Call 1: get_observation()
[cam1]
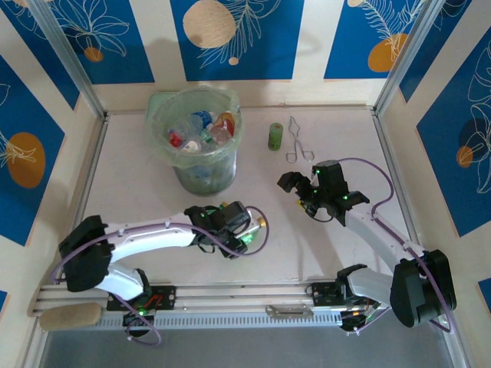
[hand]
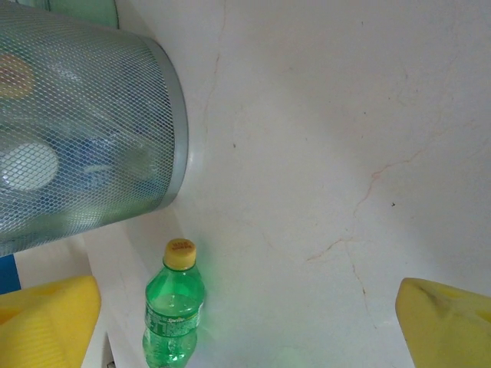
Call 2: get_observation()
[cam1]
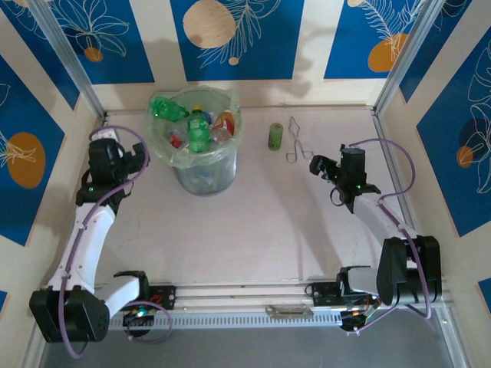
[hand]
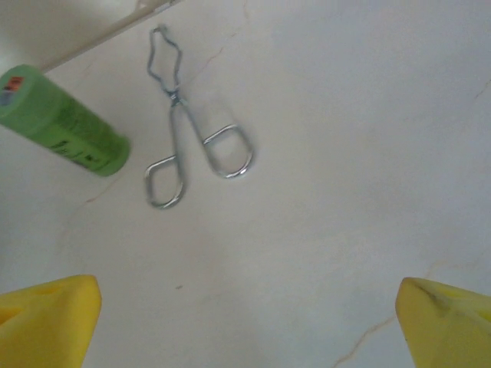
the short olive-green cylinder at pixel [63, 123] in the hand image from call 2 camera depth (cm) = 23.8
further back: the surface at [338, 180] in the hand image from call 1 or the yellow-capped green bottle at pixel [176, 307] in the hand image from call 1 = yellow-capped green bottle at pixel [176, 307] in the hand image from call 1
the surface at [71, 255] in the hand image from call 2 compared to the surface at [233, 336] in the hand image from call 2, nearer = surface at [233, 336] in the hand image from call 2
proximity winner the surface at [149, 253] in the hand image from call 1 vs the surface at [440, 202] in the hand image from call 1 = surface at [440, 202] in the hand image from call 1
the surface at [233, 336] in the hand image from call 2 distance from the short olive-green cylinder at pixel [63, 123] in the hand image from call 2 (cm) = 20.7
